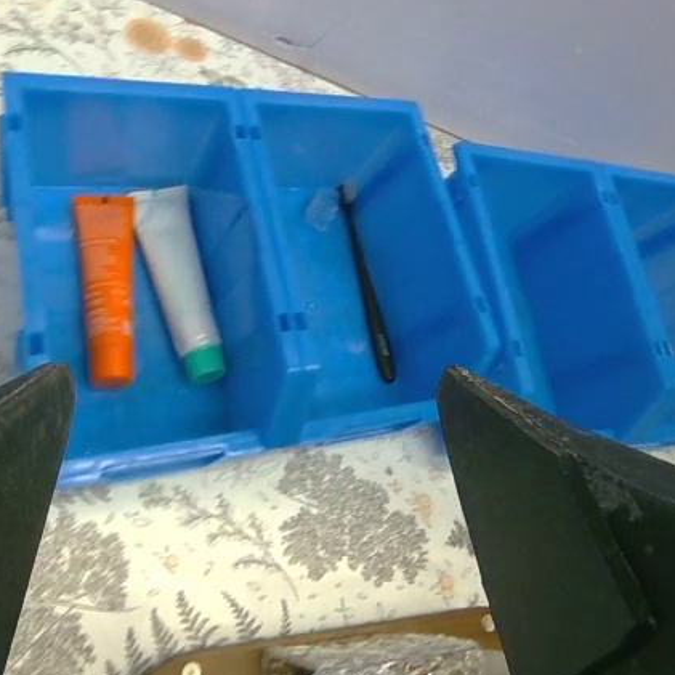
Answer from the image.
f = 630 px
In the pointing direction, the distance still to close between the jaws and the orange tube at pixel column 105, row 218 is 0.262 meters.
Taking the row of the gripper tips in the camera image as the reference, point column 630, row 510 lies below it.
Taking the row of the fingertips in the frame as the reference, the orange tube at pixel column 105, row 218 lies above it.
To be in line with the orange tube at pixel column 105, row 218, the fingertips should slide 0.115 meters to the left.
